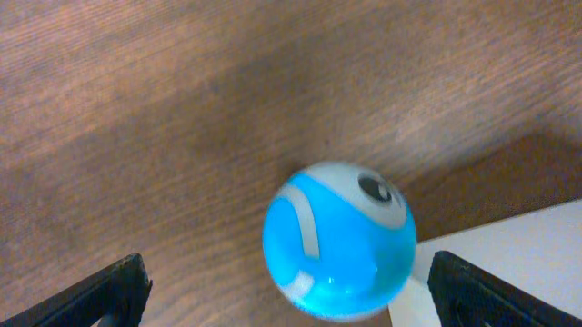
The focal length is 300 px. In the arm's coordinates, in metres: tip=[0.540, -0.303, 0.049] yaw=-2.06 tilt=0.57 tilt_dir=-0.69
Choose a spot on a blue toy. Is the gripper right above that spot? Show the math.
Blue toy: at (340, 232)
Spot straight below the gripper: (288, 267)
Offset right in the image ≈ 0.015 m
Offset up in the image ≈ 0.012 m
Image right, in the arm's axes = (cos(yaw), sin(yaw)) = (cos(-2.06), sin(-2.06)) = (-0.470, -0.883)
Image up, in the arm's axes = (-sin(yaw), cos(yaw)) = (0.883, -0.470)
Move = offset right × image right + offset up × image up = 0.015 × (-0.470, -0.883) + 0.012 × (0.883, -0.470) = (0.004, -0.019) m
New position = tip + move = (0.540, -0.303) + (0.004, -0.019) = (0.544, -0.322) m
Length of the move = √(0.004² + (-0.019)²) = 0.019 m
Lined up (within 0.02 m)? 0.019 < 0.02, so yes
